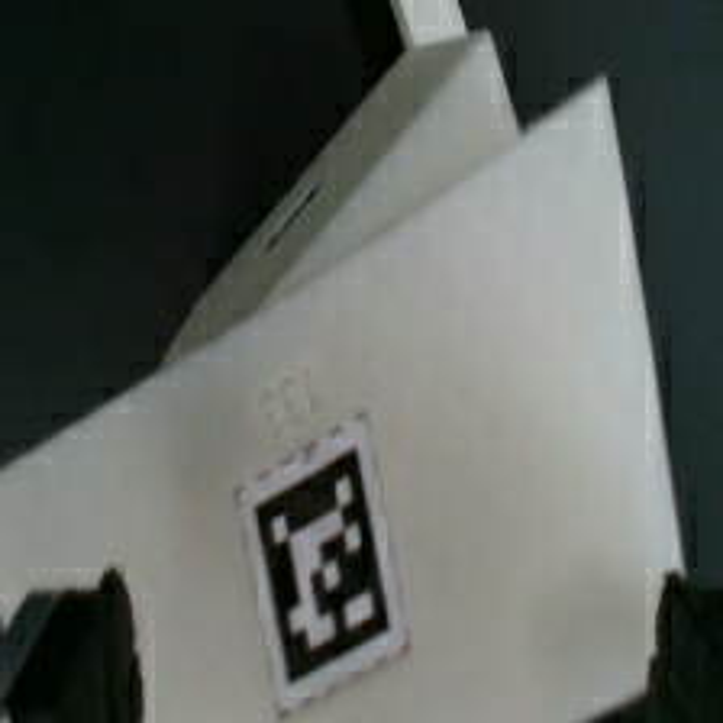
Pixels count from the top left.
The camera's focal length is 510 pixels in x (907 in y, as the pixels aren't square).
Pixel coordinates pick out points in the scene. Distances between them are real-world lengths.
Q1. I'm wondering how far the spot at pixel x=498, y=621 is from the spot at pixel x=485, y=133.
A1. 6.1 centimeters

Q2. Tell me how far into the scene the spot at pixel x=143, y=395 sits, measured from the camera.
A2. 9.2 centimeters

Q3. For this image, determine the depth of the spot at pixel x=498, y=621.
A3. 9.5 centimeters

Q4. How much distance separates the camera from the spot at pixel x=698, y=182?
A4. 26.3 centimeters

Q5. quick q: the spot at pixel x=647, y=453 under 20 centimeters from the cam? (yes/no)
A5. yes

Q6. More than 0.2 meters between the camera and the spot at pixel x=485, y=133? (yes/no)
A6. no

